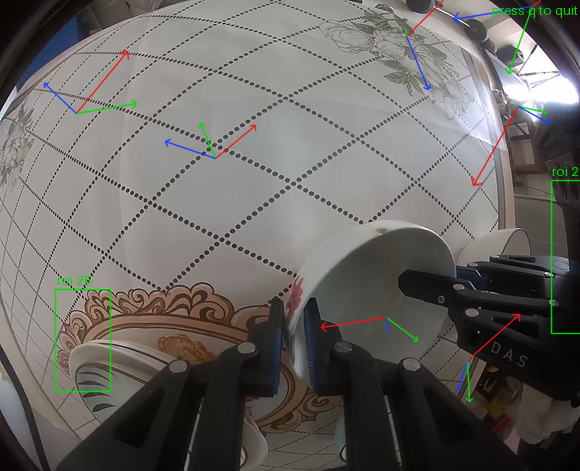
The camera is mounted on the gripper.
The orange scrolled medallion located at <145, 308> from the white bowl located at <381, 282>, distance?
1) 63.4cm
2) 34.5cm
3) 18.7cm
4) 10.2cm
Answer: 3
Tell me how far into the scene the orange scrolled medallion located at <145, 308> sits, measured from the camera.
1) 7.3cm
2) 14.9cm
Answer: 2
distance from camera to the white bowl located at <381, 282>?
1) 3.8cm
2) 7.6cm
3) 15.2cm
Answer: 3
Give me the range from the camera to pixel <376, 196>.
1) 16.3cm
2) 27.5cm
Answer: 1
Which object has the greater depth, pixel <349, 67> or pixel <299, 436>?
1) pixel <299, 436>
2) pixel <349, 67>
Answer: 1
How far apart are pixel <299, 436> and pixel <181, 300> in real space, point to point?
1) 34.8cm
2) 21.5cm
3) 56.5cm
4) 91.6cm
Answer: 2
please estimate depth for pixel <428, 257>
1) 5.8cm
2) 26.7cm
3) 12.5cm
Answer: 3
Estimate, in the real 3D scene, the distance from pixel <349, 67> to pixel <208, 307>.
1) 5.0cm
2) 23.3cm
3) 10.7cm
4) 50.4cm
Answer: 2
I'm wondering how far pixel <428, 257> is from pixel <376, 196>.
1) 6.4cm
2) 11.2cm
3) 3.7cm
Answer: 1
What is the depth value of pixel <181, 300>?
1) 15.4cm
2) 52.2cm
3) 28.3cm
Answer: 1
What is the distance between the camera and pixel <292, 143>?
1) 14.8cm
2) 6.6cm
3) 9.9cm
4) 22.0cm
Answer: 1
